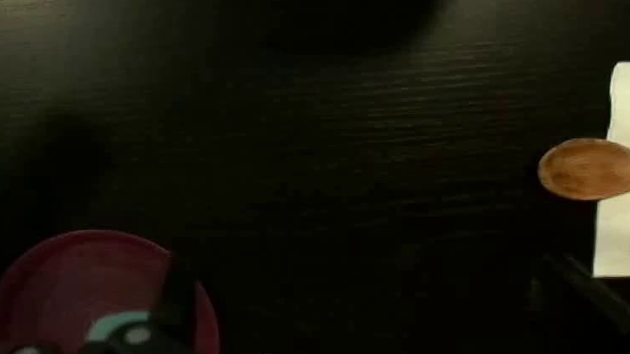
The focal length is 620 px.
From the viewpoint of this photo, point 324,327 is fifty centimetres away.
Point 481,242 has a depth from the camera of fifty centimetres.
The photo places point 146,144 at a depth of forty-seven centimetres.
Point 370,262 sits fifty centimetres from the camera.
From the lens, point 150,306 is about forty-nine centimetres away.
